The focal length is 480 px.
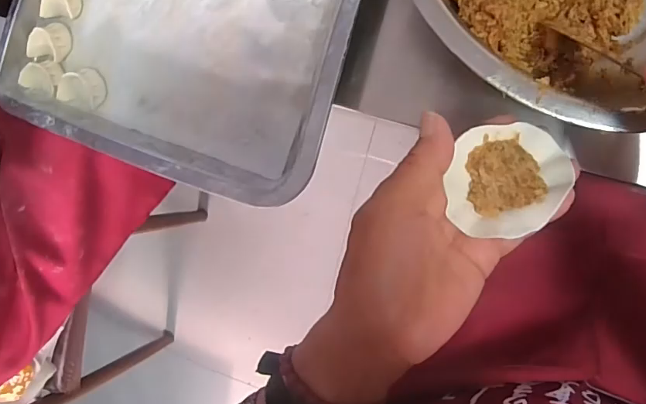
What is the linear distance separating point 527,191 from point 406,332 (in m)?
0.105

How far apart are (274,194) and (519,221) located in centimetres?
15.1

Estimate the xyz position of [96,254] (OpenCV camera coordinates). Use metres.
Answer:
(-0.277, 0.072, 0.533)

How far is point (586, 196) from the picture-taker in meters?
0.405

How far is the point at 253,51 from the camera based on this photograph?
0.347m

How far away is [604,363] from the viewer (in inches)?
12.21

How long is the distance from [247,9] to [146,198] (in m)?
0.313

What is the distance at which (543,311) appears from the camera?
1.252 feet

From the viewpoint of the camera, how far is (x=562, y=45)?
269mm

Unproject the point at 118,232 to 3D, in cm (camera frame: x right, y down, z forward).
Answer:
(-25.5, 4.5, 55.5)

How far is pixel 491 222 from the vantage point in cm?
25.1

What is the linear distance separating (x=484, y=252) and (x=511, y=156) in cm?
5.7

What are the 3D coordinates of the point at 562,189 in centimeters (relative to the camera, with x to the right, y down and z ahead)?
(13.5, -0.4, 24.5)

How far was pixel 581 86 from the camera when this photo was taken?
27.6cm

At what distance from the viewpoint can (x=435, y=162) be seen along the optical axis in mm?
224

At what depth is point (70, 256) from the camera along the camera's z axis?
0.481 meters
